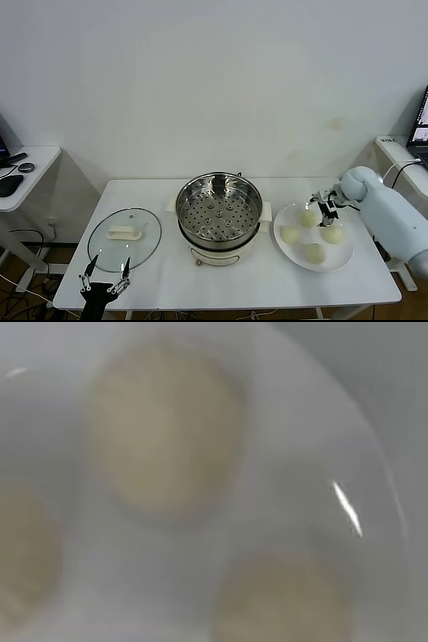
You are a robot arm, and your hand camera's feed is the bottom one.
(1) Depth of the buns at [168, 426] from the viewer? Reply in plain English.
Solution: About 259 mm.
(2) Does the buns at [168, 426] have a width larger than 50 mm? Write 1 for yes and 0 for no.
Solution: 1
